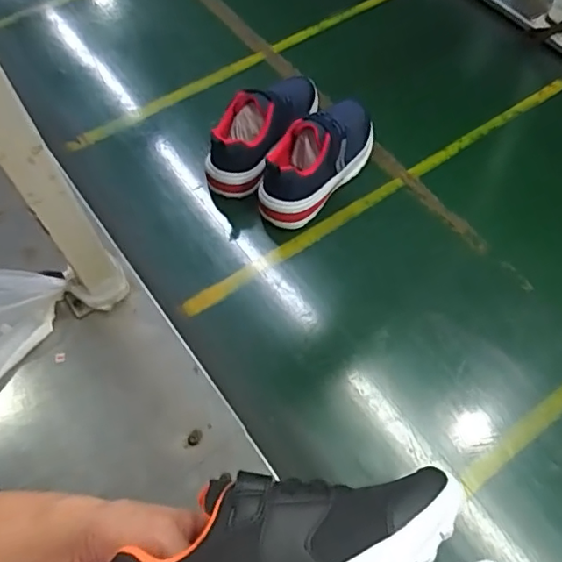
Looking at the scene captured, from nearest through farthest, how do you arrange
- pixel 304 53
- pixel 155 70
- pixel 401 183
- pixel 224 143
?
pixel 224 143 < pixel 401 183 < pixel 304 53 < pixel 155 70

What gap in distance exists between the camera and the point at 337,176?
2.534 ft

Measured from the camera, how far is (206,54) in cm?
110.7

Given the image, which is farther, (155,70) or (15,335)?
(155,70)

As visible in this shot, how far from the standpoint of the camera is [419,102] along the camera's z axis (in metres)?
1.014

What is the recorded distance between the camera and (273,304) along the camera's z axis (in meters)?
0.699

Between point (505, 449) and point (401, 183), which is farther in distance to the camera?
point (401, 183)

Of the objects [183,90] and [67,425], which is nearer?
[67,425]

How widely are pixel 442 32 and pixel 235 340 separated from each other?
735 millimetres

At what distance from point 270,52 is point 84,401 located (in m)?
0.661

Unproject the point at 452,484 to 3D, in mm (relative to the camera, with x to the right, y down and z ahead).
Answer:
(114, 134, 361)

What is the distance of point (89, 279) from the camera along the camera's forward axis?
0.634 metres

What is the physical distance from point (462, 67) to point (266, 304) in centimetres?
63.4

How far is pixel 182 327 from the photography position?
704 millimetres

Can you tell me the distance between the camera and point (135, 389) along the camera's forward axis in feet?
2.060

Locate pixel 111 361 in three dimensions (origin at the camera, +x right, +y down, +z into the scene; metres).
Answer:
(-0.195, 0.093, 0.648)

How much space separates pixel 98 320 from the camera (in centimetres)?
67.6

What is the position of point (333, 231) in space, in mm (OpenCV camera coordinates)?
(73, -69, 762)

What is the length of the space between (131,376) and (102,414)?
51mm

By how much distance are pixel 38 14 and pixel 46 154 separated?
690 millimetres

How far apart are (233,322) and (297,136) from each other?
0.260 m

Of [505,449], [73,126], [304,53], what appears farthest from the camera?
[304,53]

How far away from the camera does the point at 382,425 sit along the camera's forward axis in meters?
0.637
